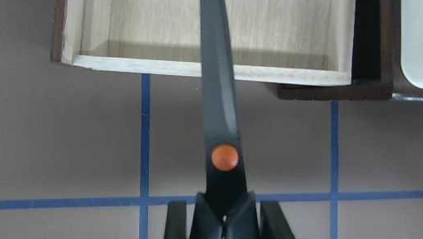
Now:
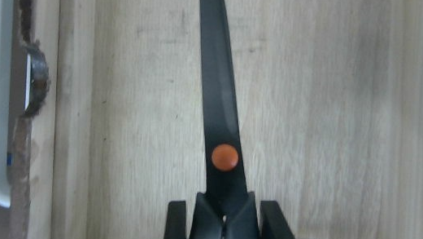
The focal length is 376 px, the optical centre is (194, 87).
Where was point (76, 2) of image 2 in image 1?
out of view
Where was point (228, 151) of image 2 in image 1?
moved
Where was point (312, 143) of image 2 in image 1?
out of view
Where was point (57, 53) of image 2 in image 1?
out of view
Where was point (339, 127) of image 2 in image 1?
out of view
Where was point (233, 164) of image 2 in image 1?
moved
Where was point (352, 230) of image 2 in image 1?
[309, 12]
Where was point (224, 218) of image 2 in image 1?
moved
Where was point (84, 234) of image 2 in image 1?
[107, 17]
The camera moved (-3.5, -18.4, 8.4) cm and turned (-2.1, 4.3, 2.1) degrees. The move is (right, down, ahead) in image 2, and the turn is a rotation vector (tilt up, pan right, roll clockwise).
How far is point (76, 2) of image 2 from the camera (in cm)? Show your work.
Same point in image 1: out of view, so can't triangulate
Depth by eye: about 24.9 cm
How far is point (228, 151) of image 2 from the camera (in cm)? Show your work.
Same point in image 1: it moved, so can't triangulate
Depth by eye: about 14.1 cm
